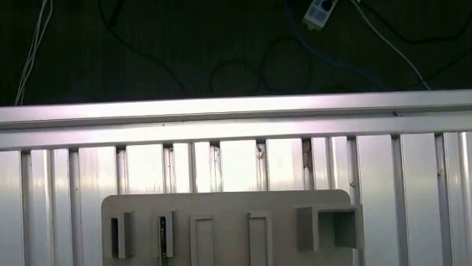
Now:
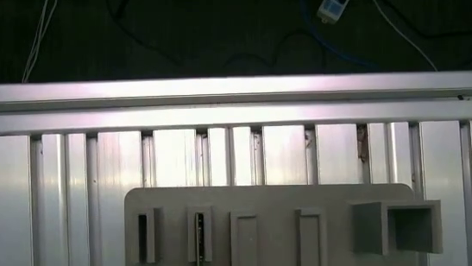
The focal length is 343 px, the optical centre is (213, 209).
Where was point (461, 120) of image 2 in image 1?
[393, 134]
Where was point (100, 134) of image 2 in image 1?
[81, 149]
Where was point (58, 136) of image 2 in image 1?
[44, 151]
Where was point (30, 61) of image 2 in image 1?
[26, 70]
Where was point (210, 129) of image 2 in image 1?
[175, 144]
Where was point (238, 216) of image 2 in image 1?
[196, 218]
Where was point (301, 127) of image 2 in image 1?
[253, 141]
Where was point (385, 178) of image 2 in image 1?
[327, 184]
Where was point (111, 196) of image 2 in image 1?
[90, 202]
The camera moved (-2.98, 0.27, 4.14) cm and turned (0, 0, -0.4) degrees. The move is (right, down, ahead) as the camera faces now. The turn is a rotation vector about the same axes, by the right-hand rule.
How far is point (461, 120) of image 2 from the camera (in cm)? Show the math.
Match in image 1: (393, 134)
Lens distortion: small
Corrected for the turn = (393, 134) rotated by (0, 0, 0.4) degrees = (394, 135)
Parallax in x = 394 - 461 = -67 px
Pixels from centre = 394 - 213 = 181 px
Depth = (focal length × move right - pixels from centre × move ahead) / parallax = (343 × (-2.98) - 181 × 4.14) / (-67) = (-1022.14 - 749.34) / (-67) = -1771.48 / (-67) = 26.4 cm
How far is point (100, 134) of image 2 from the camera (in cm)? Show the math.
Match in image 1: (81, 149)
Lens distortion: small
Corrected for the turn = (81, 149) rotated by (0, 0, 0.4) degrees = (81, 148)
Parallax in x = 81 - 100 = -19 px
Pixels from centre = 81 - 213 = -132 px
Depth = (focal length × move right - pixels from centre × move ahead) / parallax = (343 × (-2.98) - (-132) × 4.14) / (-19) = (-1022.14 - (-546.48)) / (-19) = -475.66 / (-19) = 25.0 cm
